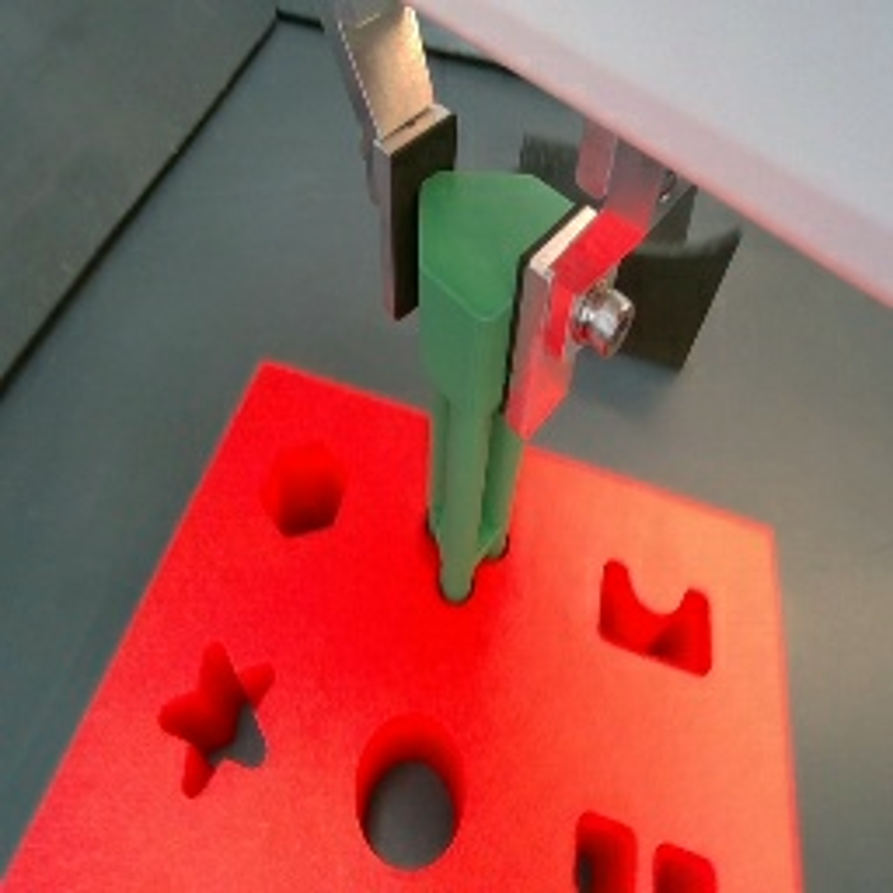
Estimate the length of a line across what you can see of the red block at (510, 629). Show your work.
Actual span ≈ 23.7 cm
Opposite edges: (130, 629), (779, 629)
Span in pixels = 779 - 130 = 649 px
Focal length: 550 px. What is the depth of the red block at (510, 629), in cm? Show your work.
Depth = focal length · actual span / span in pixels = 550 · 23.7 / 649 = 20.1 cm
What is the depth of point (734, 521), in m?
0.23
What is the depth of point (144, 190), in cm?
37.5
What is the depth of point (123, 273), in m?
0.34
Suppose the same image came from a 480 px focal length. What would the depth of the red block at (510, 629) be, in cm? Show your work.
Depth = focal length · actual span / span in pixels = 480 · 23.7 / 649 = 17.5 cm
